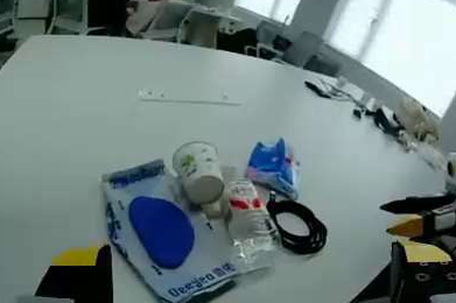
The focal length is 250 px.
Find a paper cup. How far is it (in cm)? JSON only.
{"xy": [197, 167], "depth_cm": 33.4}
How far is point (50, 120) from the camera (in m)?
0.377
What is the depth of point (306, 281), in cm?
30.9
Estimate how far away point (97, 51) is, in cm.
72.3
